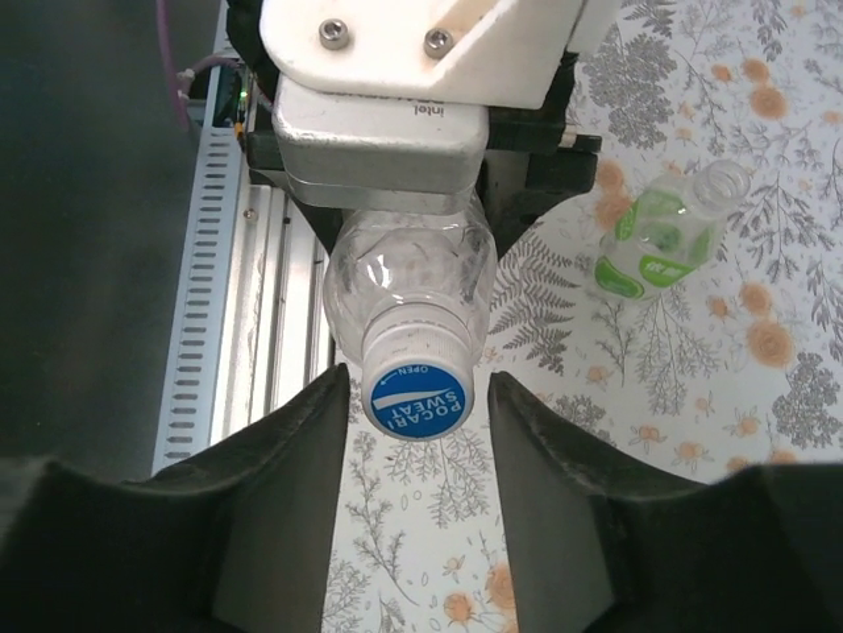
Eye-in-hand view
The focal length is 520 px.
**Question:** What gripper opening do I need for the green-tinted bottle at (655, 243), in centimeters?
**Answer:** 6.3 centimeters

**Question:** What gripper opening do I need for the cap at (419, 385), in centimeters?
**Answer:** 2.8 centimeters

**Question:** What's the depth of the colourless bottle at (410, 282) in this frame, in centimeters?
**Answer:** 14.8 centimeters

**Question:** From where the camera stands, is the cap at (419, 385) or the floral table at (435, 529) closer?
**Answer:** The cap

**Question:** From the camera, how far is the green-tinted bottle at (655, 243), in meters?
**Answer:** 0.357 meters

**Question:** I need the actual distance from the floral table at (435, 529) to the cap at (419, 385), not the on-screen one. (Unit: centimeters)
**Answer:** 30.1 centimeters

